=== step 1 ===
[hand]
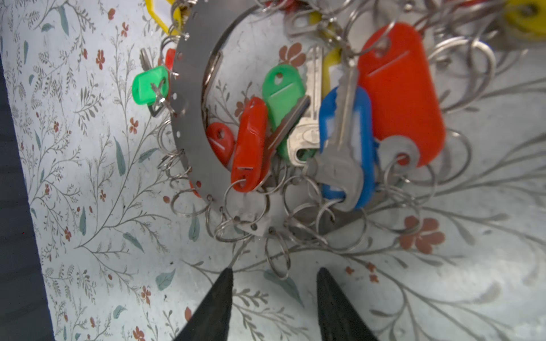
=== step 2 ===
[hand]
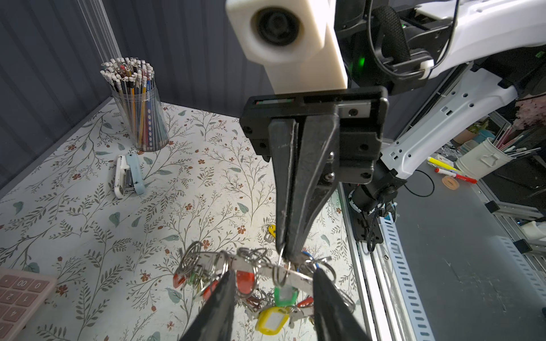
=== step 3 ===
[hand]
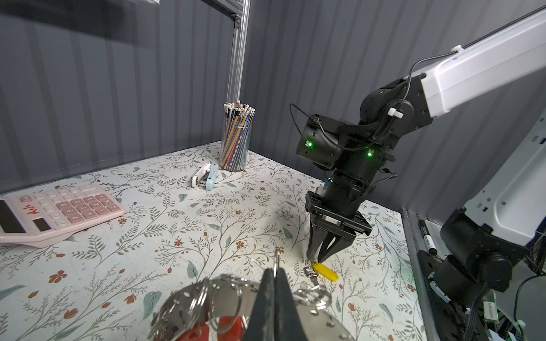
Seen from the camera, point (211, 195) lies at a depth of 46.8cm.
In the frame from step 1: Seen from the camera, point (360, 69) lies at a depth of 7.8cm.
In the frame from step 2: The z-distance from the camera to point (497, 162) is 63.6cm.
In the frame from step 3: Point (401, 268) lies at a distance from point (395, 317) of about 12.4cm.
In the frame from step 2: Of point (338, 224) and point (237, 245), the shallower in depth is point (237, 245).
